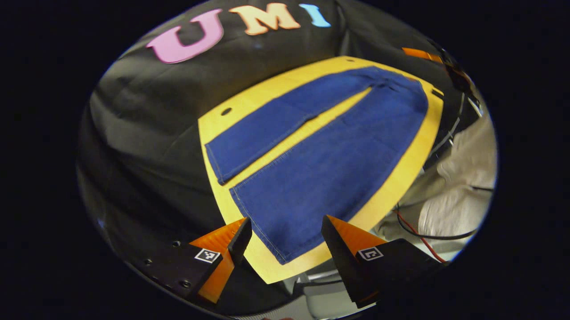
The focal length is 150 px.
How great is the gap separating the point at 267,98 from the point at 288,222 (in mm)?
458

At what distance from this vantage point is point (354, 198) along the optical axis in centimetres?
20.8

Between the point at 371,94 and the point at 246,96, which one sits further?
the point at 246,96

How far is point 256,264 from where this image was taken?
0.187 m

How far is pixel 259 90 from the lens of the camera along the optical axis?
1.753ft

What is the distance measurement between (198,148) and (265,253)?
25.12 inches

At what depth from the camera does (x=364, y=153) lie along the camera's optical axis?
246mm

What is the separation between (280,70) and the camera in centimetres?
58.5

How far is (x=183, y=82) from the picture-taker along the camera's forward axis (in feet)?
1.225

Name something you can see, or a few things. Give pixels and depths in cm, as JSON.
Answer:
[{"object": "yellow wooden table", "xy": [213, 120], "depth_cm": 48.2}, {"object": "jeans", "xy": [320, 156], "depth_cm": 27.2}]

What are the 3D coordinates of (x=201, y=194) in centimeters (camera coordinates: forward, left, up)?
(72.4, 49.3, -21.9)

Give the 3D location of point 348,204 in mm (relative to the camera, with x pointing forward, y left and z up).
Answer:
(206, -103, -78)

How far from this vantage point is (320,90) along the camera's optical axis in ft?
1.391

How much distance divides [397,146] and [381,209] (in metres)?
0.158

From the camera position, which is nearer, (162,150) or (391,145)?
(391,145)

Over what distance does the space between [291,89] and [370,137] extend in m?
0.362

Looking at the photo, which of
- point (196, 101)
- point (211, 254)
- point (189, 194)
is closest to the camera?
point (211, 254)

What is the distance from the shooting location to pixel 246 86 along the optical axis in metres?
0.569
